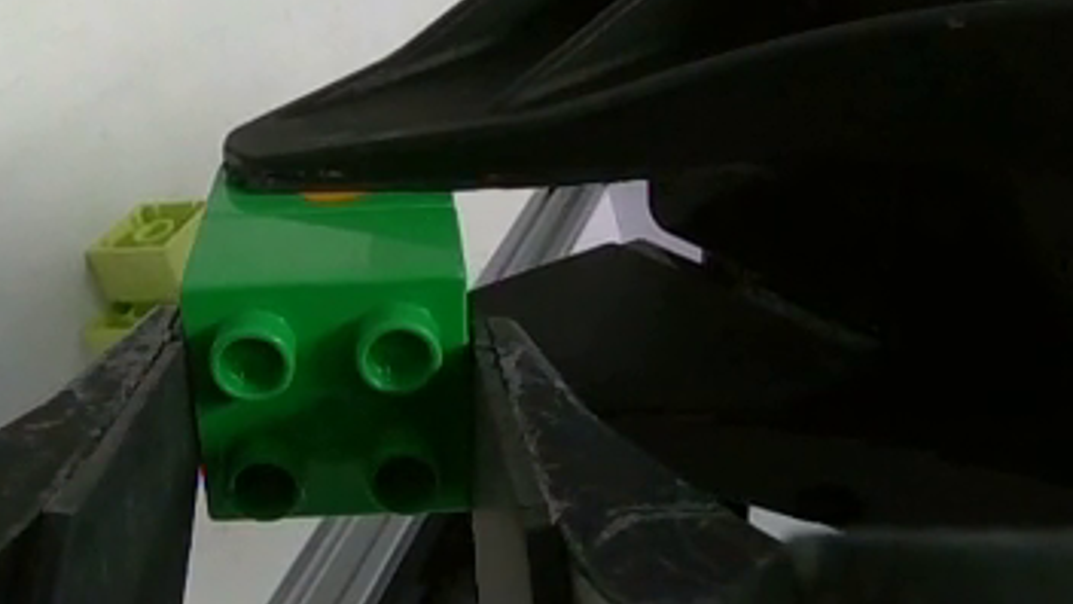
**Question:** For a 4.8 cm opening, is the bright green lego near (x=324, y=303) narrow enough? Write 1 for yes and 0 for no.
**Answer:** 1

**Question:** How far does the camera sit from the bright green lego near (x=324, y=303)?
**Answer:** The bright green lego near (x=324, y=303) sits about 13 cm away.

